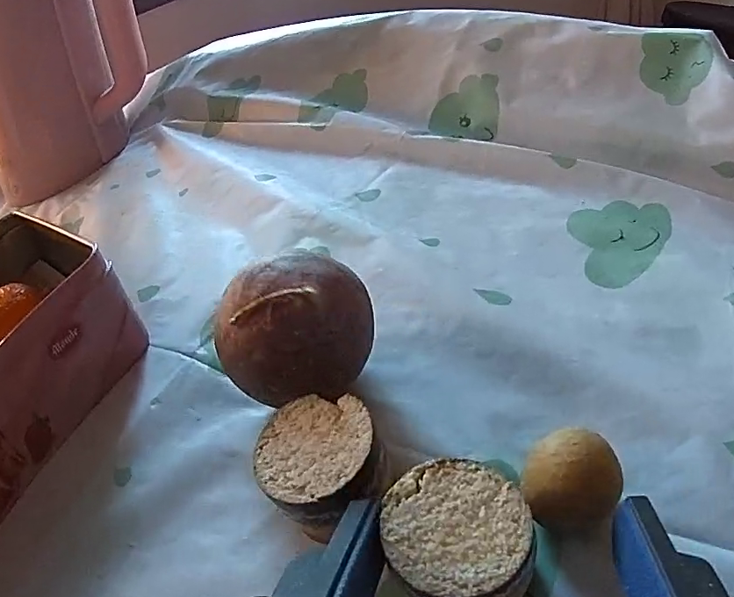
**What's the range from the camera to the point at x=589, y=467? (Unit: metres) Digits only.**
0.112

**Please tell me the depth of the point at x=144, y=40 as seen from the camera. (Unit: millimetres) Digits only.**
1046

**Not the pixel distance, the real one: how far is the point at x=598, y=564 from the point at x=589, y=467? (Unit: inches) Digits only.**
1.0

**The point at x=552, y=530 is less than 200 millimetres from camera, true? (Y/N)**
Y

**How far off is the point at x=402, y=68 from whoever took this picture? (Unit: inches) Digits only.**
13.0

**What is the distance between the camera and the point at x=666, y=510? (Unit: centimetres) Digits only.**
11.6

